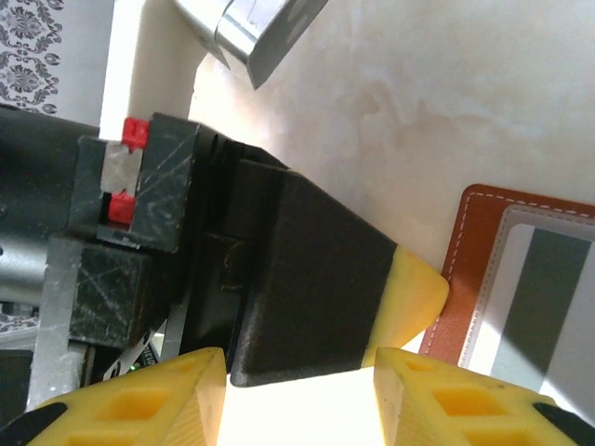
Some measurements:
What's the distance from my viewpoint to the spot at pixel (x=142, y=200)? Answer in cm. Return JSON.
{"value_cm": 6.6}
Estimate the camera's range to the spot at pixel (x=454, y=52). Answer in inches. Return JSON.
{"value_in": 4.6}
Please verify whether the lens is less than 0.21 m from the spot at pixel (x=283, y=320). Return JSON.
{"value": true}
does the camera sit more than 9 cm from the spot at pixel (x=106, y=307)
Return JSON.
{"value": false}
